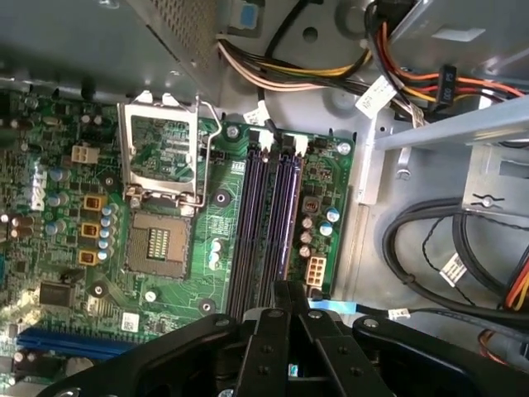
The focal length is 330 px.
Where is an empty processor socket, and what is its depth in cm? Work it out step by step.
Location: (158, 244)
Opposite edges: (128, 240), (188, 249)
Size in pixels = √((188 - 128)² + (249 - 240)²) = 61 px
Actual size ≈ 4.0 cm
Depth = focal length × actual size / size in pixels = 330 × 4.0 / 61 = 21.6 cm
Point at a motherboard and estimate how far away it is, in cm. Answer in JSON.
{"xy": [207, 231], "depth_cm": 21.6}
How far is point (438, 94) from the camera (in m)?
0.18
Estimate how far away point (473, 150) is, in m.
0.17
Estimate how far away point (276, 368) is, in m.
0.08
